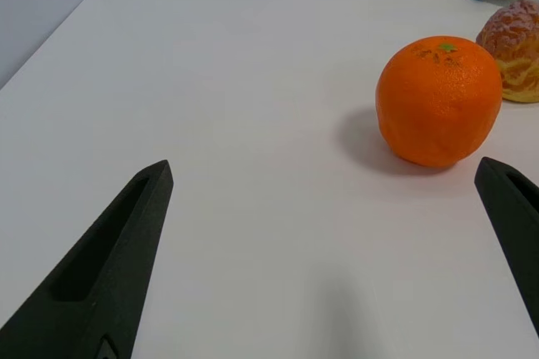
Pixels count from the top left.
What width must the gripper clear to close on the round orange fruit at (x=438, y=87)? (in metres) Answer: 0.069 metres.
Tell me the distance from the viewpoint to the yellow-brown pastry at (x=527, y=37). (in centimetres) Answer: 28.2 centimetres.
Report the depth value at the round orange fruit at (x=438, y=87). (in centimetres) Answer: 21.5 centimetres.
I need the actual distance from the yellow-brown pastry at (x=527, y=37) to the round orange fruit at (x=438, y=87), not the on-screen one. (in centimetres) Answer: 12.2 centimetres.
